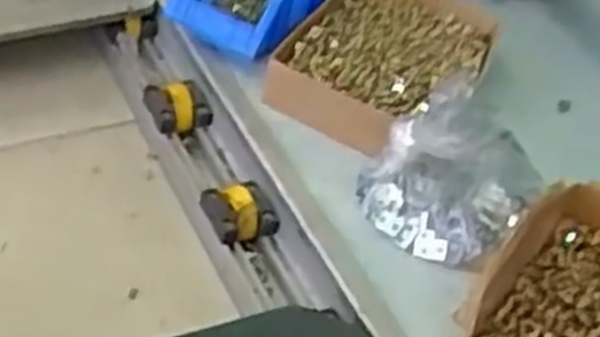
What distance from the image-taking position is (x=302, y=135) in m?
0.896

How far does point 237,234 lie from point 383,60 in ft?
0.746

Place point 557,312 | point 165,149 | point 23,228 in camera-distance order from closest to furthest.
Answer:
point 557,312, point 23,228, point 165,149

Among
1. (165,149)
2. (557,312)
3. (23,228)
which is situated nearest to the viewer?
(557,312)

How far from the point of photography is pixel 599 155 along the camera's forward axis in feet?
3.126

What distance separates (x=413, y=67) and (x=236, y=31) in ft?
0.559

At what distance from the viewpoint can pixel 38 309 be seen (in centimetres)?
83.2

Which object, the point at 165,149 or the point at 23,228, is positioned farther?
the point at 165,149

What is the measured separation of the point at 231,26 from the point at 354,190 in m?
0.216

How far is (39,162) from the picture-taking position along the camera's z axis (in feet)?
3.046

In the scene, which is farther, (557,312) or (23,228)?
(23,228)

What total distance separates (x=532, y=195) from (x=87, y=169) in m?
0.405

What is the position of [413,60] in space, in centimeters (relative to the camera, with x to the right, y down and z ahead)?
(10.4, -10.1, 94.3)

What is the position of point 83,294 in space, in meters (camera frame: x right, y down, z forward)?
(-0.191, 0.112, 0.824)

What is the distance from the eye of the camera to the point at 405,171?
0.824 metres

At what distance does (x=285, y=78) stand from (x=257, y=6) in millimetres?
160

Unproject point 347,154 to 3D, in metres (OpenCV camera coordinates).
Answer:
(0.041, -0.012, 0.873)

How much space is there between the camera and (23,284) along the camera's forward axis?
0.830 metres

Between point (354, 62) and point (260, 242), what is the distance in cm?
19.8

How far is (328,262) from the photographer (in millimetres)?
788

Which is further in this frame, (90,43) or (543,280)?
(90,43)

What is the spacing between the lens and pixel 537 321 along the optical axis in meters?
0.740

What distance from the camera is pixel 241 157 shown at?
0.902m
